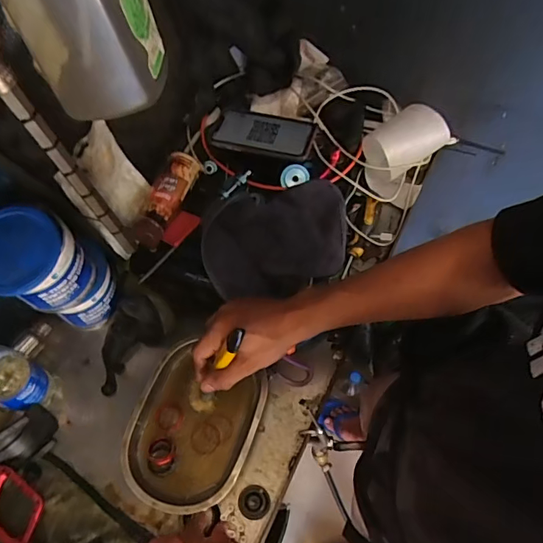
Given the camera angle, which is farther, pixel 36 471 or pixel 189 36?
pixel 189 36

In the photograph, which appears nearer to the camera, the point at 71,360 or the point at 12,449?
the point at 12,449

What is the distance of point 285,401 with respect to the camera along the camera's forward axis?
0.573 meters

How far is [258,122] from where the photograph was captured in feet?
2.249

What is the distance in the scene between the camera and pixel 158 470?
535mm

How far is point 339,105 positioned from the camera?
71.7 centimetres

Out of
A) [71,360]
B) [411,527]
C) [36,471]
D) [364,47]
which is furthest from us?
[364,47]

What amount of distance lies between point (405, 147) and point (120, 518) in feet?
2.097

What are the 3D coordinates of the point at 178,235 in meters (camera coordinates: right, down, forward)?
(-0.131, -0.048, 0.627)

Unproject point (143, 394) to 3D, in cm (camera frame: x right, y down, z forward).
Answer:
(-16.7, 16.1, 55.8)

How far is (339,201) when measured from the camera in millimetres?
623

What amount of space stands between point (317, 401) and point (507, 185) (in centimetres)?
50.6

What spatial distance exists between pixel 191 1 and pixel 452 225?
0.596 meters

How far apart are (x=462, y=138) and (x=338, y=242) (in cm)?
29.4

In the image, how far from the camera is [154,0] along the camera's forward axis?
1.977 ft

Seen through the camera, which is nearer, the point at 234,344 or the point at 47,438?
the point at 234,344

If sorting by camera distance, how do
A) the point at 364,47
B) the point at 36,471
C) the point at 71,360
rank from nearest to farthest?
1. the point at 36,471
2. the point at 71,360
3. the point at 364,47

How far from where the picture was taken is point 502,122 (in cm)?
68.1

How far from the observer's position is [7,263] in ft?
1.552

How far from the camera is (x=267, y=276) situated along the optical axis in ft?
1.924

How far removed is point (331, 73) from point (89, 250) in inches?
17.76

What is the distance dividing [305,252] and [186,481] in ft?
1.074

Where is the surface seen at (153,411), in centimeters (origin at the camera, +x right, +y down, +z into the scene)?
(-15.6, 18.6, 56.3)
